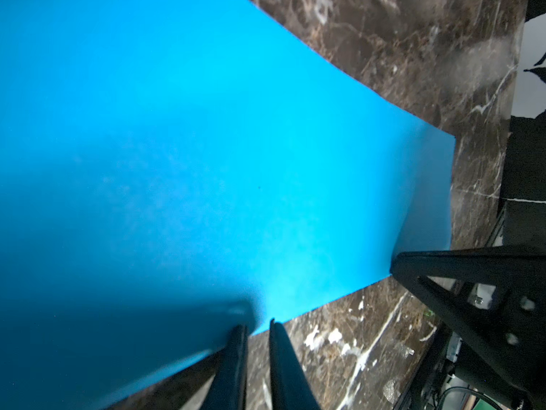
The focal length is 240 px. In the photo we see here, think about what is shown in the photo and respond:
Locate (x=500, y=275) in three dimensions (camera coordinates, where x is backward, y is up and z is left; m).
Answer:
(-0.131, -0.033, -0.112)

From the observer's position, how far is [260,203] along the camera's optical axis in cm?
8.7

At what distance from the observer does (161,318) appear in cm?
7.0

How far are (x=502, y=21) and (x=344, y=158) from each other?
28.6 cm

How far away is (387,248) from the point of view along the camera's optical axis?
0.165 meters

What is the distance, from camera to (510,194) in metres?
0.484

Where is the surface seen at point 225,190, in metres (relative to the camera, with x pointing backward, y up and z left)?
(-0.076, 0.005, 0.016)

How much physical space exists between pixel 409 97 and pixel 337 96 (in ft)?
0.245

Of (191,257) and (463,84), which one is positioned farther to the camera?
(463,84)

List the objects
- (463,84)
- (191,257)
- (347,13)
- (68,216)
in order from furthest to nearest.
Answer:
(463,84) > (347,13) > (191,257) > (68,216)

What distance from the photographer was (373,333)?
0.181m

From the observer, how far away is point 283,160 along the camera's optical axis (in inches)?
3.57

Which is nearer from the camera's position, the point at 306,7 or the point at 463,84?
the point at 306,7

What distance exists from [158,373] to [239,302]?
1.24 inches

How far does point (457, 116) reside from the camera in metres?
0.218

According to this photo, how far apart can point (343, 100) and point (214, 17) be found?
0.065m

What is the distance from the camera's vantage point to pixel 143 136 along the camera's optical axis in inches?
2.32

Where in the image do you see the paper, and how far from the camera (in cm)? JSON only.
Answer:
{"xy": [176, 156], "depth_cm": 6.5}
